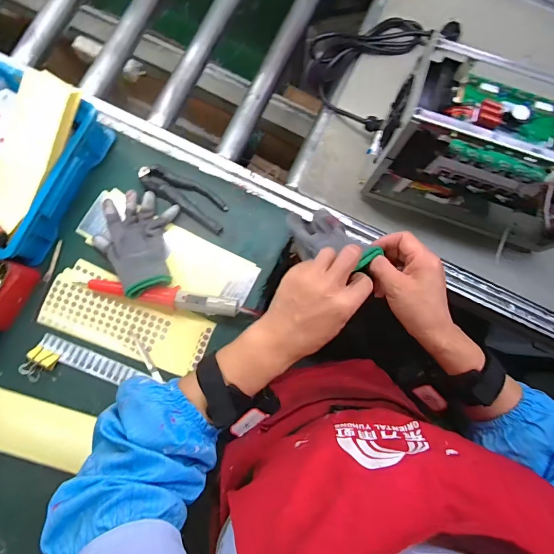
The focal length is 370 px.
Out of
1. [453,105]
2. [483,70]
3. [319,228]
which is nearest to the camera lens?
[319,228]

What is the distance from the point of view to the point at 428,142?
51.2 centimetres

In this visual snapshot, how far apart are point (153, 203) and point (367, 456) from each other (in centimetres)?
52.9

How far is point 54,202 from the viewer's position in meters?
0.593

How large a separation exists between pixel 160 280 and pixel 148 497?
1.189ft

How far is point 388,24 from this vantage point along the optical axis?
2.424 ft

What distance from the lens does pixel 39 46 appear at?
75.1cm

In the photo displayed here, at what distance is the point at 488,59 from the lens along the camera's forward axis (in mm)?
506

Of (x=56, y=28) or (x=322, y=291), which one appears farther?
(x=56, y=28)

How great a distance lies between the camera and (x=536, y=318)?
0.698 meters

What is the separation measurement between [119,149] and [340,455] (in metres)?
0.622

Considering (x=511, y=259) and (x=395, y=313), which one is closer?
(x=395, y=313)

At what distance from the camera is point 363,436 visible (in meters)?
0.335

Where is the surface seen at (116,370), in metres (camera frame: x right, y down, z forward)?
(-0.261, 0.152, 0.602)

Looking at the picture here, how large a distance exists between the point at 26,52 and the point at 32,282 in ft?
1.583

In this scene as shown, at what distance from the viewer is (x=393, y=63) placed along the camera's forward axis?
0.760 metres

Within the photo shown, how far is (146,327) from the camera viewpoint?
617 millimetres

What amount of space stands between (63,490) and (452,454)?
0.313 meters

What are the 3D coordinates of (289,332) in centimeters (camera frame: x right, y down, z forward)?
(1.2, 5.3, 35.8)

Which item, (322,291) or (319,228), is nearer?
(322,291)

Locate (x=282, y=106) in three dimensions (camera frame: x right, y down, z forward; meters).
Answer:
(0.015, -0.462, 1.005)

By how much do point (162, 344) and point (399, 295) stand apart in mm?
402

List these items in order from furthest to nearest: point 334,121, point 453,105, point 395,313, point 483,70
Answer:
point 334,121 > point 483,70 > point 453,105 > point 395,313
